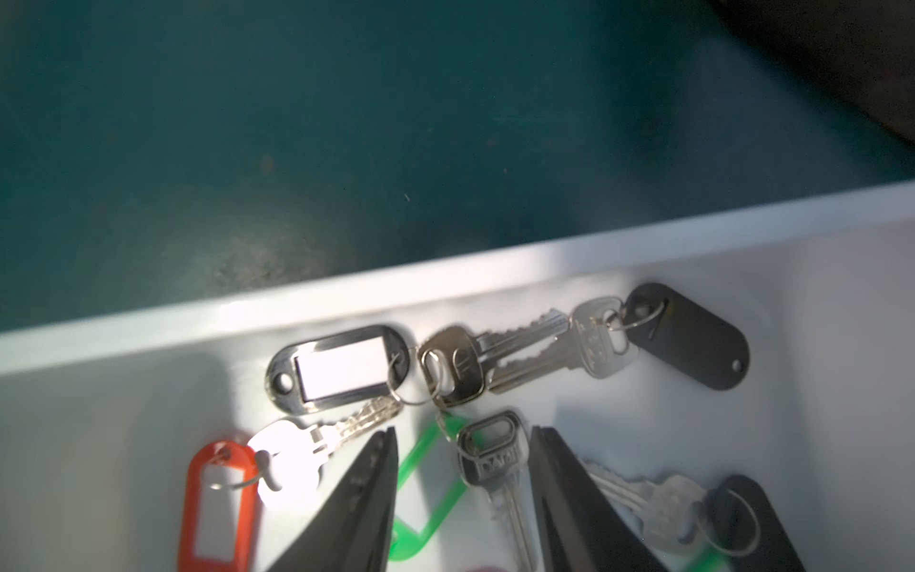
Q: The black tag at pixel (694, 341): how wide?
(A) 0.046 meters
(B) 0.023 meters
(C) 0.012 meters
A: B
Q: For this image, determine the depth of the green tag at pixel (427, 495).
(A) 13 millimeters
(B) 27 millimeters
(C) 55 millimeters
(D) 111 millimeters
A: D
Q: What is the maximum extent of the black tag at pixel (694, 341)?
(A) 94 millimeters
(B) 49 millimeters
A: B
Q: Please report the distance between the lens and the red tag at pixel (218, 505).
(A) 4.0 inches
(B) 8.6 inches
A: A
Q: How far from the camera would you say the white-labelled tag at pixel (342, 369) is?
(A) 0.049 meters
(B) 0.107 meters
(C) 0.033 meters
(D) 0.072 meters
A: B
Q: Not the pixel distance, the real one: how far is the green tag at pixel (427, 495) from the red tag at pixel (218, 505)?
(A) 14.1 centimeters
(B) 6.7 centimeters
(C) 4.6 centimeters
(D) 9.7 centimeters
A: B
